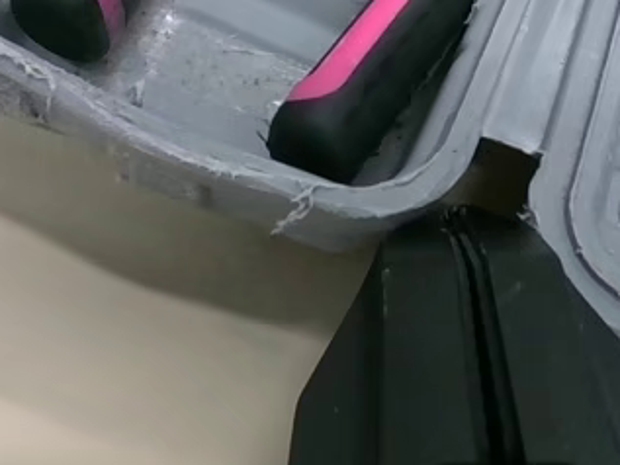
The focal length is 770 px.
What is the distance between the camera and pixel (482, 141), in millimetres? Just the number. 92
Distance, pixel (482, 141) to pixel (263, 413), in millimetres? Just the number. 42
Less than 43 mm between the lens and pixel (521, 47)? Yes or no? no
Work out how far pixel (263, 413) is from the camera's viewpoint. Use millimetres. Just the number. 94
